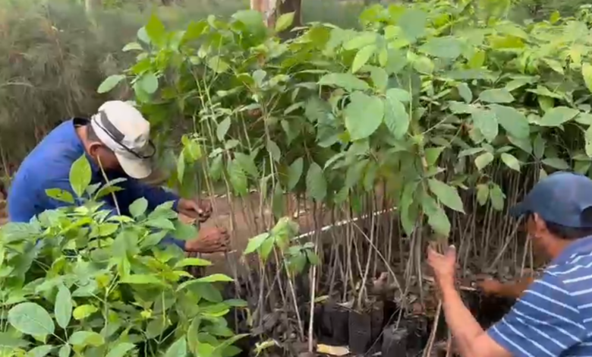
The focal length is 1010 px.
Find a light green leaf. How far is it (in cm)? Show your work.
Location: (344, 81)
Opposite edges: (319, 79), (369, 86)
Apparent size = sqrt((369 - 319)**2 + (86 - 79)**2) = 50 px
True size ~ 14.6 cm
Distance = focal length * true size / apparent size = 1010 * 14.6 / 50 = 294.9 cm
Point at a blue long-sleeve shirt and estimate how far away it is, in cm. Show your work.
Location: (58, 177)
Opposite edges: (18, 169), (177, 198)
Apparent size = sqrt((177 - 18)**2 + (198 - 169)**2) = 162 px
True size ~ 60.4 cm
Distance = focal length * true size / apparent size = 1010 * 60.4 / 162 = 376.6 cm
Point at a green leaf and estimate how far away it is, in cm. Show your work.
Location: (395, 114)
Opposite edges: (392, 89), (400, 138)
Apparent size = sqrt((400 - 392)**2 + (138 - 89)**2) = 50 px
True size ~ 14.0 cm
Distance = focal length * true size / apparent size = 1010 * 14.0 / 50 = 282.8 cm
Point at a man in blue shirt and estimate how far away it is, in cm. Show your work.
Location: (115, 159)
Opposite edges: (32, 151), (225, 230)
Apparent size = sqrt((225 - 32)**2 + (230 - 151)**2) = 209 px
True size ~ 76.9 cm
Distance = focal length * true size / apparent size = 1010 * 76.9 / 209 = 371.6 cm
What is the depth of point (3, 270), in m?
2.755
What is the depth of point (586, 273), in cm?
277.7
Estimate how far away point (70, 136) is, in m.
3.844
